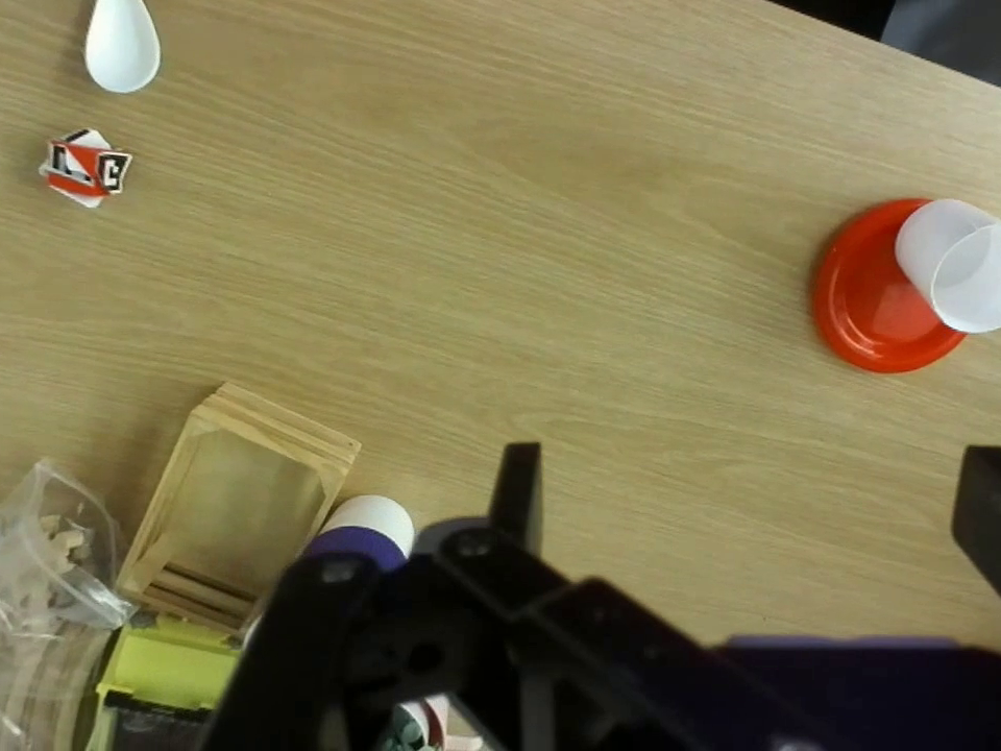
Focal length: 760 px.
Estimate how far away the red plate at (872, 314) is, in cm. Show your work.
Real size ≈ 13.0 cm
Edges: (857, 215), (900, 373)
Apparent size = sqrt((900 - 857)^2 + (373 - 215)^2) = 164 px
Distance = focal length * real size / apparent size = 760 * 13.0 / 164 = 60.2 cm
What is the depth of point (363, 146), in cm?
53.4
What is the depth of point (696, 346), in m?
0.60
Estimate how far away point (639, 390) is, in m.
0.61
